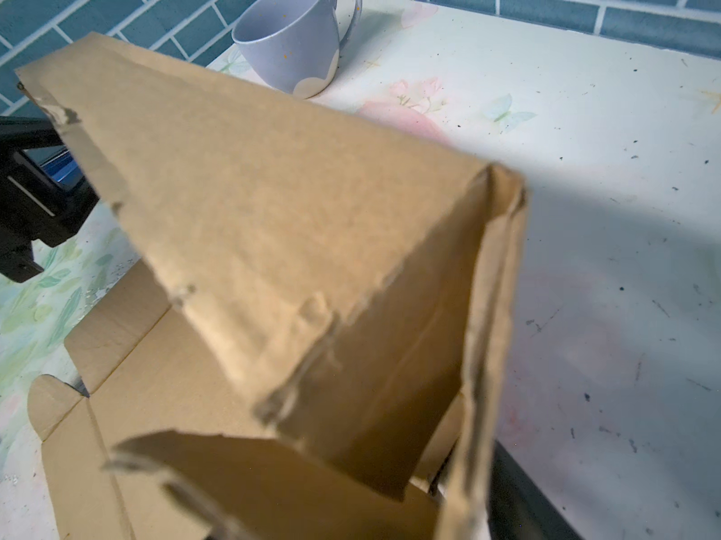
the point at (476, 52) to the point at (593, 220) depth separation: 0.133 m
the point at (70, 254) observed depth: 0.430 m
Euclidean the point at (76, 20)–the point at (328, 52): 0.437 m
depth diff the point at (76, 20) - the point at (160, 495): 0.285 m
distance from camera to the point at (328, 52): 0.371 m
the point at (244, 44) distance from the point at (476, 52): 0.254 m
